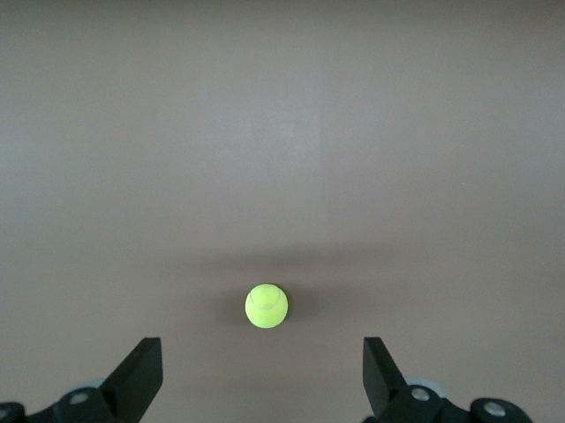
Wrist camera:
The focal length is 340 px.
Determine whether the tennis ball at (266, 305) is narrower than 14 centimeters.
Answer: yes
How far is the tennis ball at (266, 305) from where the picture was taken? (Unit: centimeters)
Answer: Roughly 49.5 centimeters from the viewpoint.
